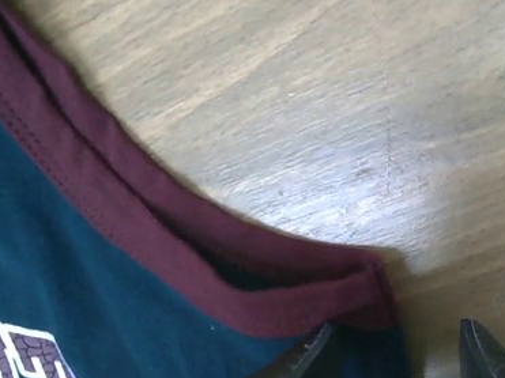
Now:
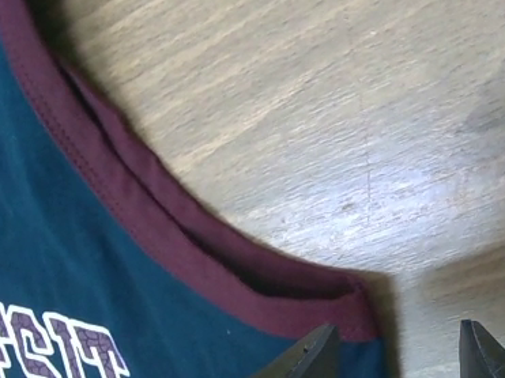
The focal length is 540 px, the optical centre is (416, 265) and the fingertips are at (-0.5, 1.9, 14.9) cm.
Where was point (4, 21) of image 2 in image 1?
out of view
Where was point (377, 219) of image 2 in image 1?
[400, 187]
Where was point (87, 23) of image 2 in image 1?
out of view
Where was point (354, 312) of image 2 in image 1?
[367, 299]
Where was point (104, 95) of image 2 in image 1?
[47, 44]
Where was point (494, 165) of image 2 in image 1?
out of view
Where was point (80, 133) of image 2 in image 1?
[16, 89]
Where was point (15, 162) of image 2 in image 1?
out of view
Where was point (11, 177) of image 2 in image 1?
out of view
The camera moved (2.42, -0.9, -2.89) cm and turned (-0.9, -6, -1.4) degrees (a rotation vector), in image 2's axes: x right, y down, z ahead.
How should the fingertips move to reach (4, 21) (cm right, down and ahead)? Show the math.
Same point in image 1: out of view, so can't triangulate
Estimated depth ≈ 18.2 cm
Right of the camera ≈ -14.1 cm
Down from the camera ≈ -8.4 cm
Offset = (right, down, depth) - fingertips = (-14.1, -8.4, 18.2) - (-0.5, 1.9, 14.9) = (-13.6, -10.3, 3.3) cm
Between the fingers? no
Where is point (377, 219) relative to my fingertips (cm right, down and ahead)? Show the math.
Same point in image 1: (400, 187)
Lens distortion: small
Corrected for the turn = (400, 187) rotated by (0.9, 6, 1.4) degrees = (459, 178)
Disparity in x = 459 - 377 = 82 px
Pixels from centre = 459 - 416 = 43 px
Depth = (focal length · move right - pixels from centre · move ahead) / disparity = (540 · 2.42 - 43 · (-2.89)) / 82 = (1306.8 - (-124.27)) / 82 = 1431.07 / 82 = 17.5 cm
Right of the camera = (x - centre x) · depth / focal length = (377 - 416) · 17.5 / 540 = -1.3 cm
Down from the camera = (y - centre y) · depth / focal length = (219 - 265) · 17.5 / 540 = -1.5 cm
Offset = (right, down, depth) - fingertips = (-1.3, -1.5, 17.5) - (-0.5, 1.9, 14.9) = (-0.8, -3.4, 2.6) cm
Between the fingers? no
